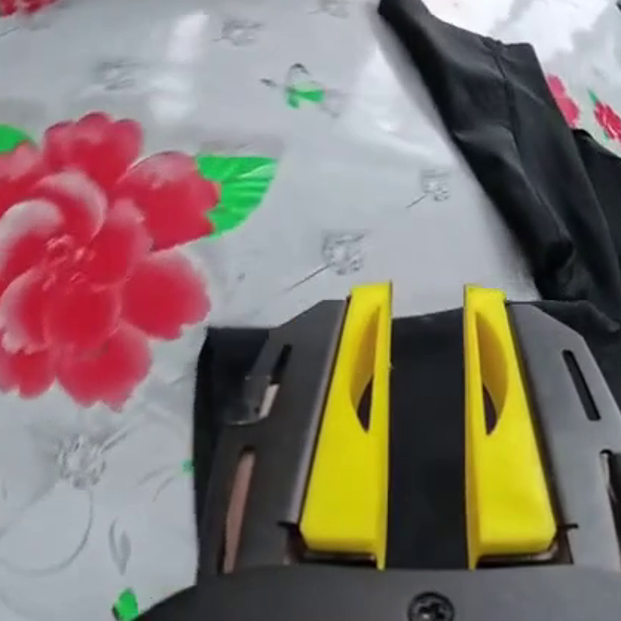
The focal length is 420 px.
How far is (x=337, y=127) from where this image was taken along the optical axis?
35.4 cm

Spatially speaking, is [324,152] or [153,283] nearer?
[153,283]

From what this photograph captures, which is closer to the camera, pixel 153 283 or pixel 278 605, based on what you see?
pixel 278 605

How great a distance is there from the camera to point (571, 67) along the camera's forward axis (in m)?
0.49

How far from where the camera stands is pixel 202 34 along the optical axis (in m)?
0.34

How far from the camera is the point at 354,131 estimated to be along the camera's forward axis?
0.36 m

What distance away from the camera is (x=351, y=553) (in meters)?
0.06

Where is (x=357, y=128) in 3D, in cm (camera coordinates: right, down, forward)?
(3.6, -16.5, 35.9)

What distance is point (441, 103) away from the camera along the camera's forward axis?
39.1 centimetres

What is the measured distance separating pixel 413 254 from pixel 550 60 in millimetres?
436

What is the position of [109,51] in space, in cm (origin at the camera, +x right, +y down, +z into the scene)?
(-18.9, -21.2, 31.0)

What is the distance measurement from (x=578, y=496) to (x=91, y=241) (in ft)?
1.02

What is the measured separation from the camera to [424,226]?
35.5 centimetres

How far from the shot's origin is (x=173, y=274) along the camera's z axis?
293 mm

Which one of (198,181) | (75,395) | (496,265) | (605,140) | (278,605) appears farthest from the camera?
(605,140)

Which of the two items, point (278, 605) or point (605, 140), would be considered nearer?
point (278, 605)

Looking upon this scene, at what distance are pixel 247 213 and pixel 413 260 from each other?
0.14 meters

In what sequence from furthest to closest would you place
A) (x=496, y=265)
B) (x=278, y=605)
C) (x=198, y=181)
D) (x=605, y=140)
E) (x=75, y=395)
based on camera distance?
(x=605, y=140) → (x=496, y=265) → (x=198, y=181) → (x=75, y=395) → (x=278, y=605)

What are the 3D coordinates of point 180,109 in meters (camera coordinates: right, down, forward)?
(-0.113, -0.157, 0.317)

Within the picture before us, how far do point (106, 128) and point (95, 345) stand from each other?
0.529 ft

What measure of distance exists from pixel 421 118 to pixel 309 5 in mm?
175

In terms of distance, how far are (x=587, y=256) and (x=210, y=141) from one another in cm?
38.9

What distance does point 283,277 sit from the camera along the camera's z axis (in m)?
0.31
